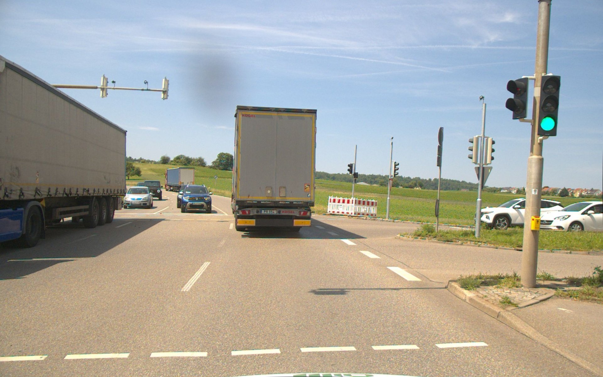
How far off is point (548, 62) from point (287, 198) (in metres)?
9.35

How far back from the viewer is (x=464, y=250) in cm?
1415

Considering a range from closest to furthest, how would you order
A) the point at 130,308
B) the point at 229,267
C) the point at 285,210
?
the point at 130,308 < the point at 229,267 < the point at 285,210

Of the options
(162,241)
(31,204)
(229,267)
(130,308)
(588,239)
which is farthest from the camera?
(588,239)

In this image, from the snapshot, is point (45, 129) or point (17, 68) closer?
point (17, 68)

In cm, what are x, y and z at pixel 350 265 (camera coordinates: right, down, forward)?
(94, 161, 1066)

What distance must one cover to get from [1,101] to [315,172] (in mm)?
8548

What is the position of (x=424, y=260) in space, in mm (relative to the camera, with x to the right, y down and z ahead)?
(2726, 1647, 11713)

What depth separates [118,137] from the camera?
21.9m

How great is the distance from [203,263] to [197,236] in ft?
19.4

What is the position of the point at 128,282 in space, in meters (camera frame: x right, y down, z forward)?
(-2.94, 1.52, 8.37)

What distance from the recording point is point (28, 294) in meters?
7.37

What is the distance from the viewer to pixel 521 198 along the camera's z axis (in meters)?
25.8

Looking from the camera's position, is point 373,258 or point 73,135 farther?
point 73,135

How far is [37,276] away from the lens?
28.8ft

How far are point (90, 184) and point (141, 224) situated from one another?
4.51 metres

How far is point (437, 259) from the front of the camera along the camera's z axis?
465 inches

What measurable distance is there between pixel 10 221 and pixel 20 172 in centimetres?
107

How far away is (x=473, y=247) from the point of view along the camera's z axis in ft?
50.0

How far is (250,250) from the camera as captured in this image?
1300cm

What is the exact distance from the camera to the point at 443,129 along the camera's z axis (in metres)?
17.3

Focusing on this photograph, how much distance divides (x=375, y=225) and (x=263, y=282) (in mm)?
16051

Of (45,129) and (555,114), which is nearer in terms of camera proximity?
(555,114)
